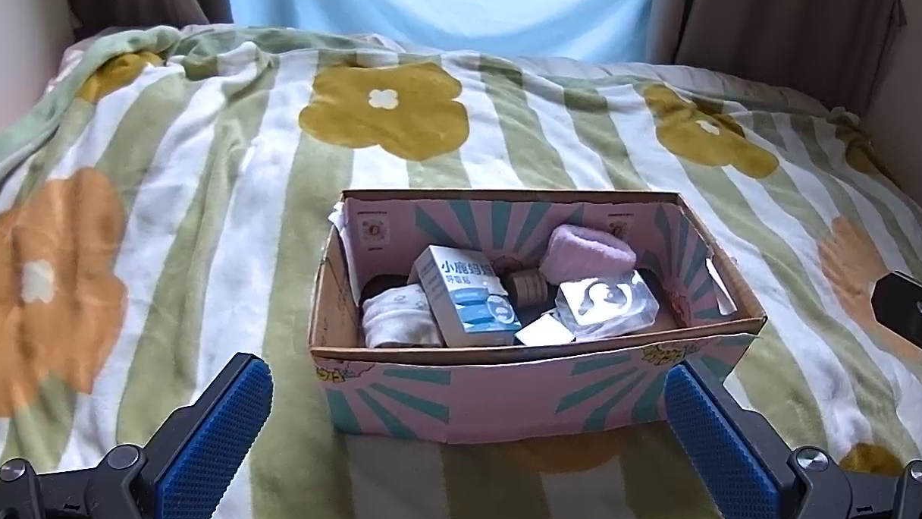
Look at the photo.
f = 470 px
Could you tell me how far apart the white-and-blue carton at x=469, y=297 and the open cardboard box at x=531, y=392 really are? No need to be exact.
Straight line: 10 cm.
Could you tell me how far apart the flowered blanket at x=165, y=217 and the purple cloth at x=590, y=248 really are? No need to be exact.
Straight line: 41 cm.
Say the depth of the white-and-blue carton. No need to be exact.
The white-and-blue carton sits about 36 cm away.
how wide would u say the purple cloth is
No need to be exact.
Somewhere near 4 cm.
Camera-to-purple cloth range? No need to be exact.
About 38 cm from the camera.
